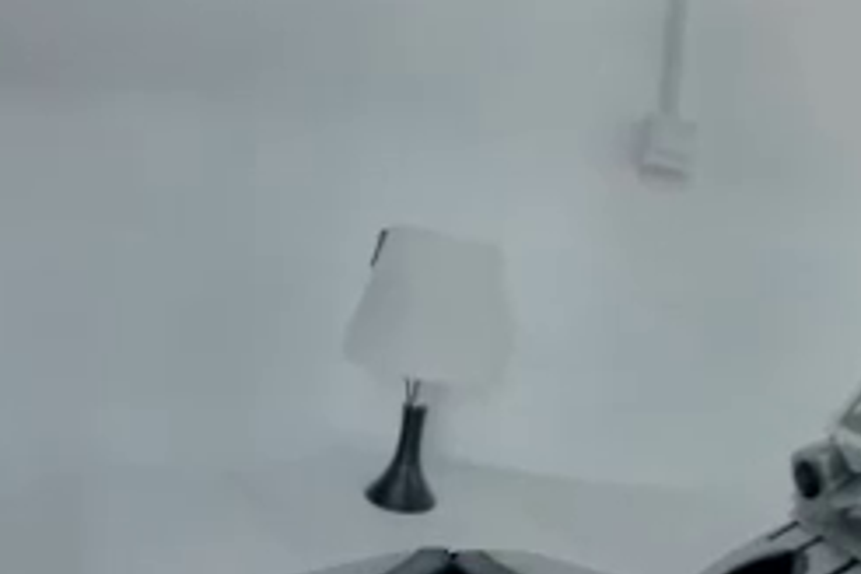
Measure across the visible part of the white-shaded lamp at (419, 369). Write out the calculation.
Real size ~ 15.2 cm
Endpoints: (349, 344), (471, 388)
Size in the image = sqrt((471 - 349)**2 + (388 - 344)**2) = 130 px
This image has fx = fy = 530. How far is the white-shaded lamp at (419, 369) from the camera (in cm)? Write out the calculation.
Depth = focal length * real size / size in the image = 530 * 15.2 / 130 = 62.0 cm
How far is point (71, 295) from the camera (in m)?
0.903
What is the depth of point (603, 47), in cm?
84.2
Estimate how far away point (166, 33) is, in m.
0.881
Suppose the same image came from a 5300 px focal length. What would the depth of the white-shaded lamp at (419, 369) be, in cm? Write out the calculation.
Depth = focal length * real size / size in the image = 5300 * 15.2 / 130 = 619.7 cm
